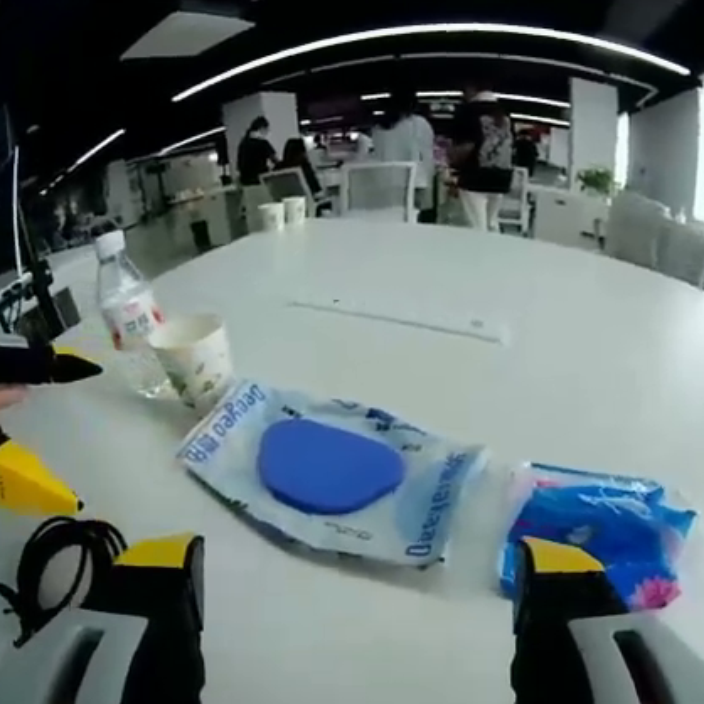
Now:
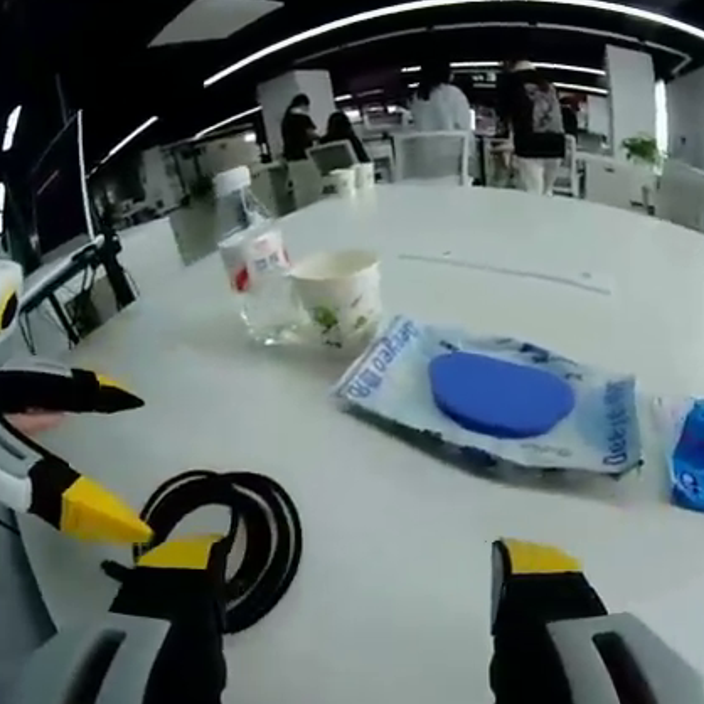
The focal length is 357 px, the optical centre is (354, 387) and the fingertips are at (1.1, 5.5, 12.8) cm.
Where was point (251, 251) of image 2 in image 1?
[123, 314]
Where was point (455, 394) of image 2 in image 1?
[275, 466]
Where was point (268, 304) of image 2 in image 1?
[140, 361]
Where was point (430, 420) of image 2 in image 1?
[246, 489]
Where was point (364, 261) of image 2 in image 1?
[209, 328]
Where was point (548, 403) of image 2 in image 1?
[370, 478]
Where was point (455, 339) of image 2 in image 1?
[299, 404]
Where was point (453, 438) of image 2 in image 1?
[257, 512]
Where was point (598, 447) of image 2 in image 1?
[407, 533]
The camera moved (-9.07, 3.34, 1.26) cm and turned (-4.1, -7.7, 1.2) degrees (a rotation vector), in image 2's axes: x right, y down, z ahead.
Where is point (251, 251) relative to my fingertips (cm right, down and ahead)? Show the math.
Match in image 1: (123, 314)
Lens distortion: too large to triangulate
Depth by eye ≈ 28.5 cm
Right of the camera ≈ -9.0 cm
Down from the camera ≈ -11.8 cm
From the fingertips = (right, down, depth) - fingertips = (-9.0, -11.8, 28.5) - (1.1, 5.5, 12.8) = (-10.1, -17.3, 15.7) cm
If I closed now, would that point be between the fingertips? no
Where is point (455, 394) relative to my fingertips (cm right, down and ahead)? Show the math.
Match in image 1: (275, 466)
Lens distortion: small
With the camera's turn undone = (275, 466) rotated by (4.1, 7.7, -1.2) degrees = (326, 439)
Shift in x = 326 - 455 = -129 px
Pixels from centre = 326 - 354 = -28 px
Depth = (focal length × move right - pixels from centre × move ahead) / shift = (357 × (-9.07) - (-28) × 1.26) / (-129) = (-3237.99 - (-35.28)) / (-129) = -3202.71 / (-129) = 24.8 cm
Right of the camera ≈ 7.2 cm
Down from the camera ≈ 0.6 cm
From the fingertips = (right, down, depth) - fingertips = (7.2, 0.6, 24.8) - (1.1, 5.5, 12.8) = (6.1, -4.9, 12.0) cm
If I closed now, would that point be between the fingertips? no
